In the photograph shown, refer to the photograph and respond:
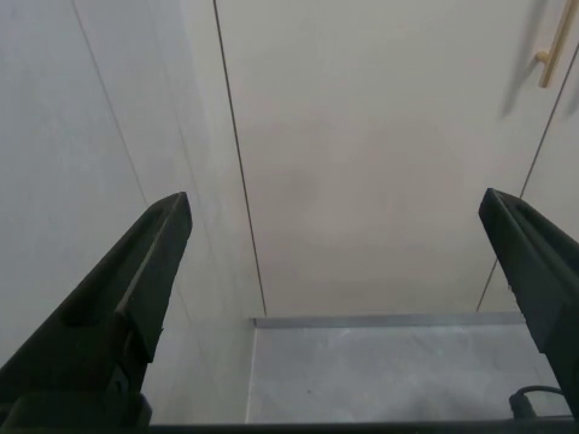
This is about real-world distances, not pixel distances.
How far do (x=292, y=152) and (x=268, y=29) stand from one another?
0.155 meters

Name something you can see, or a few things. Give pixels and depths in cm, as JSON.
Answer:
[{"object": "grey floor", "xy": [382, 374], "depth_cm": 73.7}]

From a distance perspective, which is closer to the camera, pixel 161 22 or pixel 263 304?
pixel 161 22

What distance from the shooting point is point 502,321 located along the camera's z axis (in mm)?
800

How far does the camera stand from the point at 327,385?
2.378ft

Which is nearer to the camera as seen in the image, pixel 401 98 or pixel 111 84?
pixel 111 84

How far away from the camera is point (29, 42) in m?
0.177

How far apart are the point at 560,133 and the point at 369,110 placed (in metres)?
0.252

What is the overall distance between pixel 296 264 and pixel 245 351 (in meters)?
0.194

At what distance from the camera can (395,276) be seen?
0.671 meters

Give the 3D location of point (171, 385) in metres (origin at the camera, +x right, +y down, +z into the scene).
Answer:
(-0.106, 0.152, 0.353)

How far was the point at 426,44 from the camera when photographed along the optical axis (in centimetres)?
43.0

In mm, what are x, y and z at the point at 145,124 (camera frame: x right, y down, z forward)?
(-108, -69, 298)

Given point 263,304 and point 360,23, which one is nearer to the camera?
point 360,23

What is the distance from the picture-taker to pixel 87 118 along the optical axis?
0.729 feet

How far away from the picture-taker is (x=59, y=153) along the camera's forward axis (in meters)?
0.199

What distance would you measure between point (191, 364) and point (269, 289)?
303 mm

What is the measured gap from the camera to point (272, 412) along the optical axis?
68.4 cm
